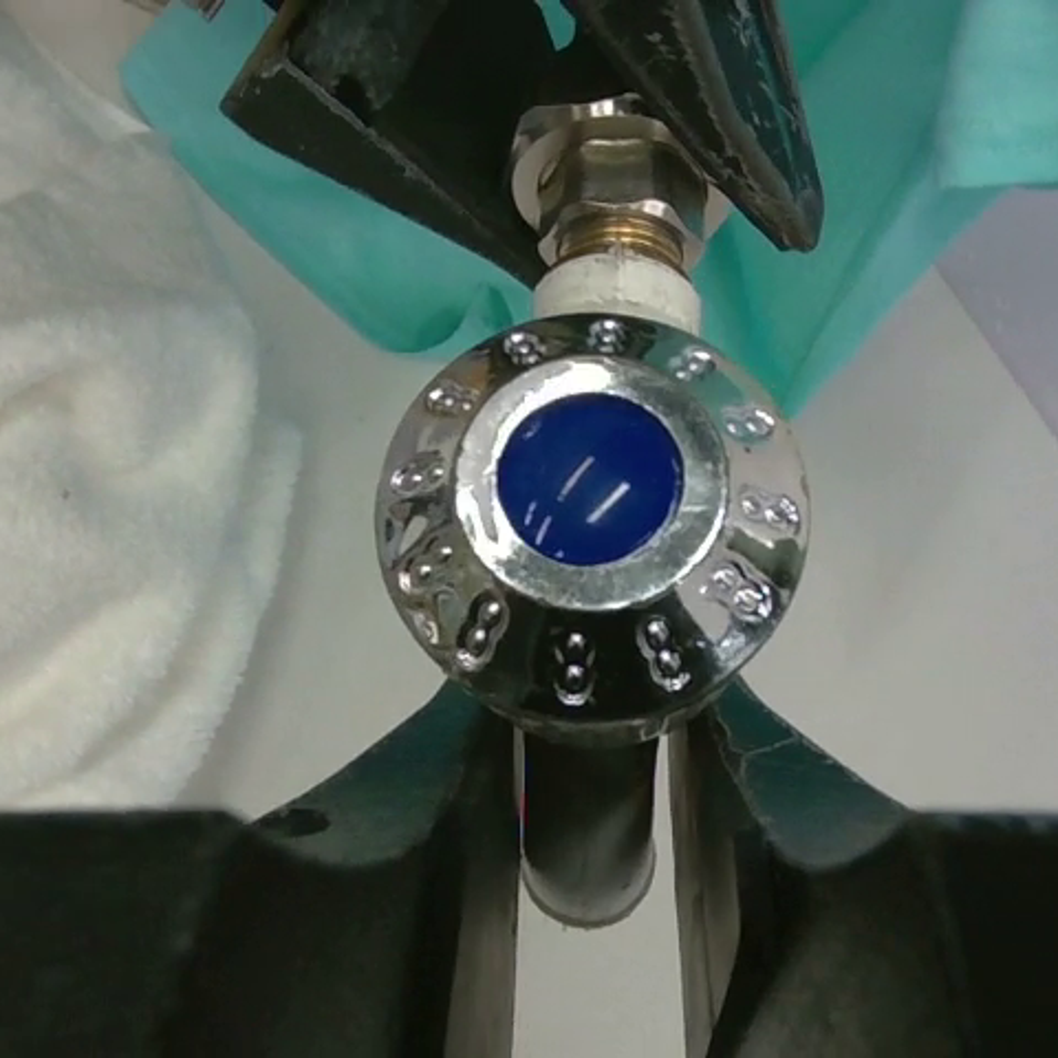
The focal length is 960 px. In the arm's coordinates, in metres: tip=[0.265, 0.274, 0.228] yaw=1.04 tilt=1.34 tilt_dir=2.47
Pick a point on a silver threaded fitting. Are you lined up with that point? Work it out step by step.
Silver threaded fitting: at (605, 159)
Going straight down, the gripper lands at: (278, 807)
Offset right in the image ≈ -0.017 m, after correcting for the viewing angle (in raw pixels, the point is right of the landing spot)
Offset up in the image ≈ 0.064 m
Image right, in the arm's axes = (cos(yaw), sin(yaw)) = (cos(1.04), sin(1.04)) = (0.506, 0.862)
Image up, in the arm's axes = (-sin(yaw), cos(yaw)) = (-0.862, 0.506)
Move = offset right × image right + offset up × image up = -0.017 × (0.506, 0.862) + 0.064 × (-0.862, 0.506) = (-0.064, 0.018) m
Target = tip + move = (0.265, 0.274) + (-0.064, 0.018) = (0.201, 0.292) m
Distance to move = √((-0.064)² + 0.018²) = 0.066 m
Lined up (within 0.02 m)? 0.066 ≥ 0.02, so no
